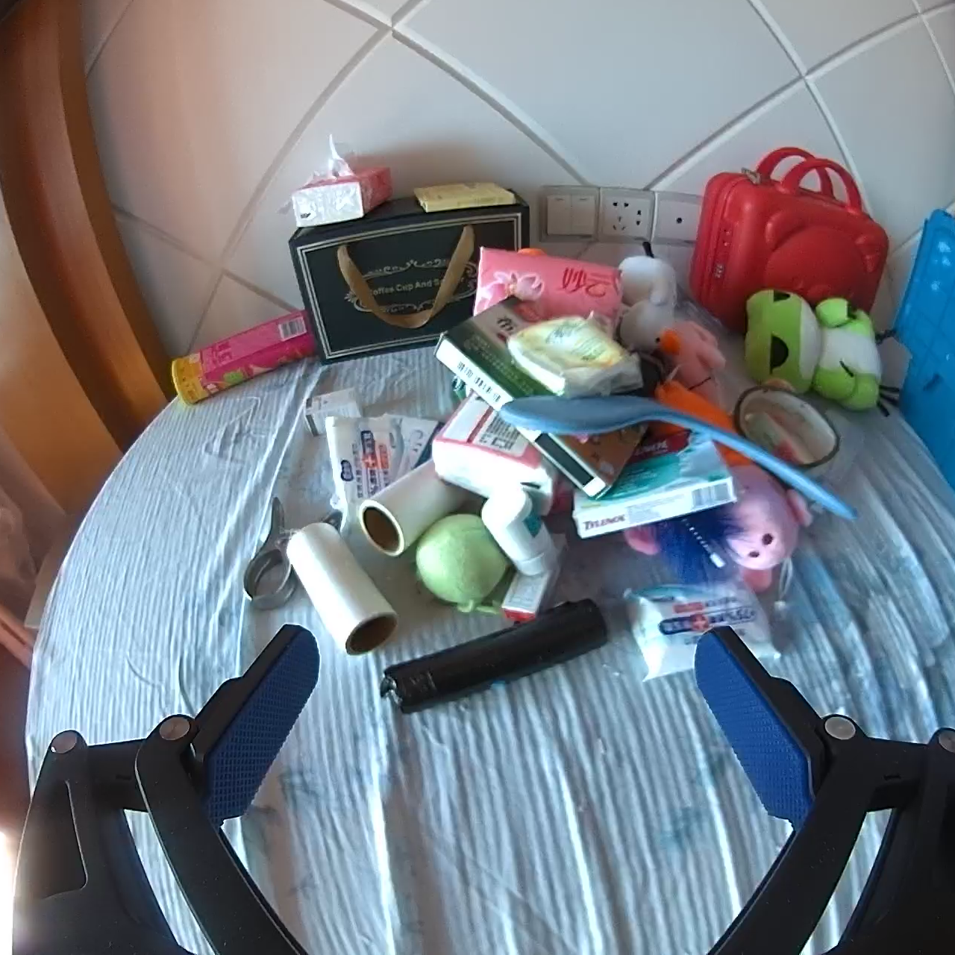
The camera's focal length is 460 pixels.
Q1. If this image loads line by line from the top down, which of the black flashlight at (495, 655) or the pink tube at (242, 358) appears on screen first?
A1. The pink tube.

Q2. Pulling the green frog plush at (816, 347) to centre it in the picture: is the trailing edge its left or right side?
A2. Right.

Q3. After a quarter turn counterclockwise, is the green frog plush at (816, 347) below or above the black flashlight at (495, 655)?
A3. Above.

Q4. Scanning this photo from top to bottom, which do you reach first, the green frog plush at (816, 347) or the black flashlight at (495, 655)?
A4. The green frog plush.

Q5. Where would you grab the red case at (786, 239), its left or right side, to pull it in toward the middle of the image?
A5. Left.

